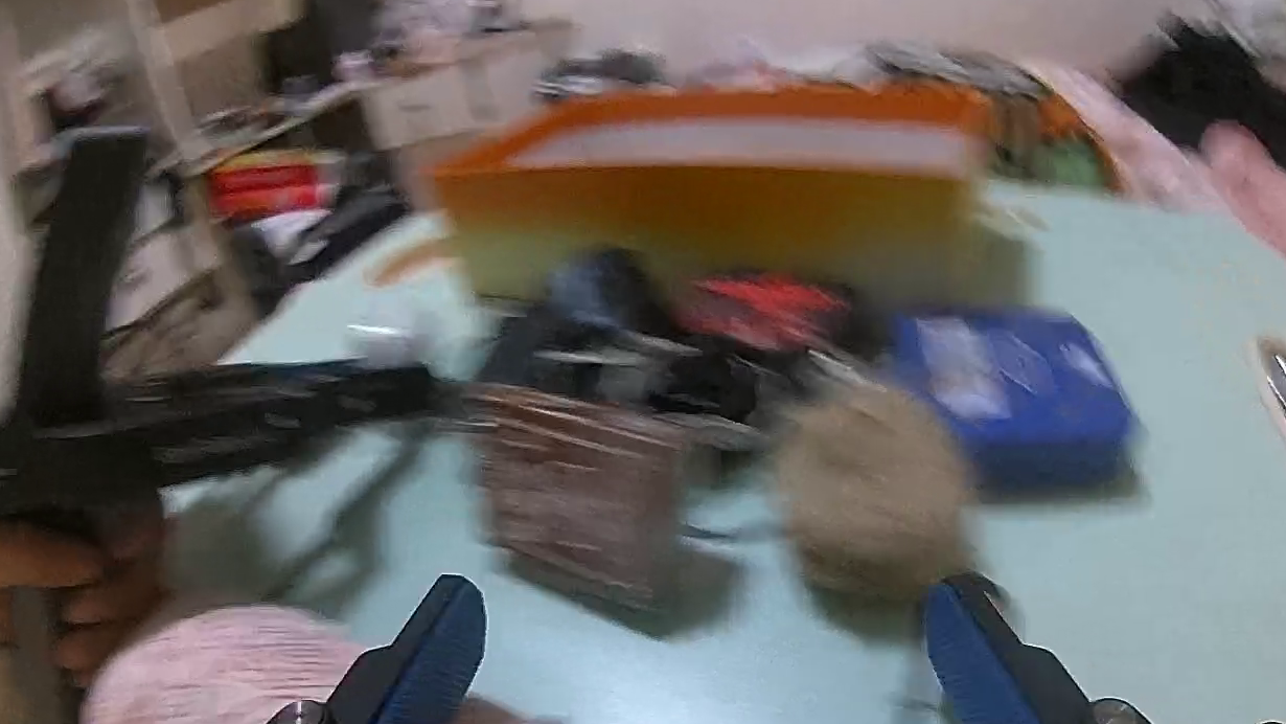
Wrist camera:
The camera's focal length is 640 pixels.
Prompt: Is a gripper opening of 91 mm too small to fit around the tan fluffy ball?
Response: No.

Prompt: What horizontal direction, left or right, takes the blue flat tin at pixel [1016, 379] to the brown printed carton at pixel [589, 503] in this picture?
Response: Left.

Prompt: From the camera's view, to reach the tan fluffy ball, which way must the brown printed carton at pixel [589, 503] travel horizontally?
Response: Right.

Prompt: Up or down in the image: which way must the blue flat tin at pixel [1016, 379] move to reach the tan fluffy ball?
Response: Down.

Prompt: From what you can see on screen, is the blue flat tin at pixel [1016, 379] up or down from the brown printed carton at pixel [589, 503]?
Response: Up.

